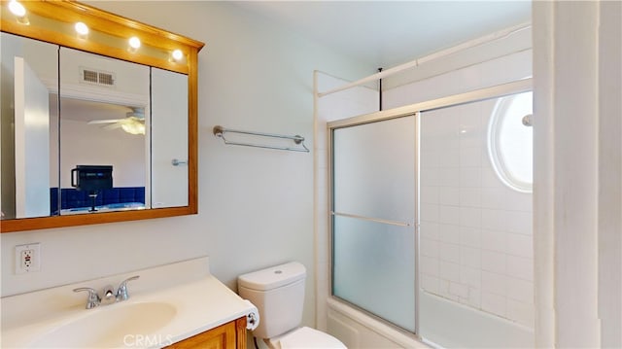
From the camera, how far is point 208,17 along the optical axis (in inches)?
62.4

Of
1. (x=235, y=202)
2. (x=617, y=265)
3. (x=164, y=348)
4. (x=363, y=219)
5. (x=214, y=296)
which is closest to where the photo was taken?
(x=617, y=265)

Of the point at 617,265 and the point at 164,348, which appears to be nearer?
the point at 617,265

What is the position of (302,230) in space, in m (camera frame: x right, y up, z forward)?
(-0.06, -0.43, 2.05)

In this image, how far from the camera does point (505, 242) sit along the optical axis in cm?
197

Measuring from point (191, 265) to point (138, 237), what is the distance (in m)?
0.32

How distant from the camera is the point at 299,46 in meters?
2.02

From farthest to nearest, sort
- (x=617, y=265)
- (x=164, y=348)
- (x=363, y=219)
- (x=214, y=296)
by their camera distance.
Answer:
(x=363, y=219) > (x=214, y=296) > (x=164, y=348) > (x=617, y=265)

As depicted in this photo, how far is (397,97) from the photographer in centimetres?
261

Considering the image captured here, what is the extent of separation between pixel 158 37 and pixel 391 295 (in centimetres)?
208

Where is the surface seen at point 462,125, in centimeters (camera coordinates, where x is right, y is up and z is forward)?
(123, 39, 220)

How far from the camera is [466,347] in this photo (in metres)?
2.04

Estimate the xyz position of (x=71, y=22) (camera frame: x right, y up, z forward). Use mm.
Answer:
(-1033, 654, 1166)

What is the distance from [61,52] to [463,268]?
2818 mm

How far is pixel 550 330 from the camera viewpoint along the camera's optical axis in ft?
0.90

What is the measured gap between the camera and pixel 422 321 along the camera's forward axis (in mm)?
2096

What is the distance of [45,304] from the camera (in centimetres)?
114

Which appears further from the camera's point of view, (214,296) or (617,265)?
(214,296)

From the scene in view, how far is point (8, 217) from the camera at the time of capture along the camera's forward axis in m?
1.04

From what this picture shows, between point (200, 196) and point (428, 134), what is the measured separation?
1.90m

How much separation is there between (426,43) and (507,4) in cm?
59

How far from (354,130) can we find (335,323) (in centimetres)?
150

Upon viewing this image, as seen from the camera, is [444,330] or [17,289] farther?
[444,330]
